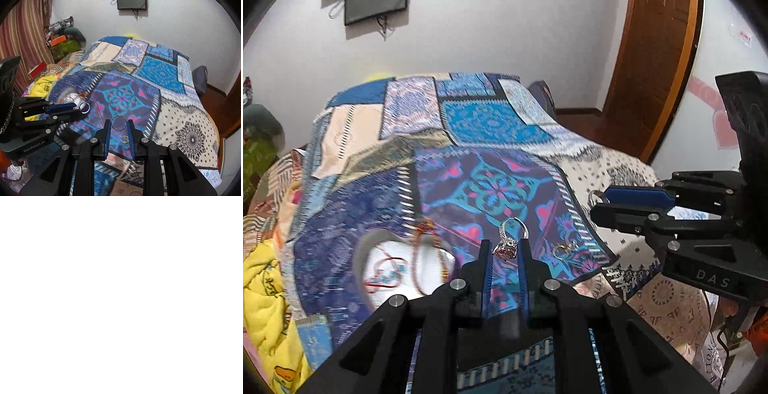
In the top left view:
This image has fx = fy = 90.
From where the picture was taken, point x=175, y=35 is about 85 cm away.
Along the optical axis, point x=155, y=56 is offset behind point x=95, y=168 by 37 cm.
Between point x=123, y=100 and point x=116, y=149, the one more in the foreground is point x=116, y=149.
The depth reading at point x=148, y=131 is 21 cm.
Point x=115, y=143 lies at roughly 20 cm from the camera.
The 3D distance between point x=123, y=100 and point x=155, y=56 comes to 46 cm.
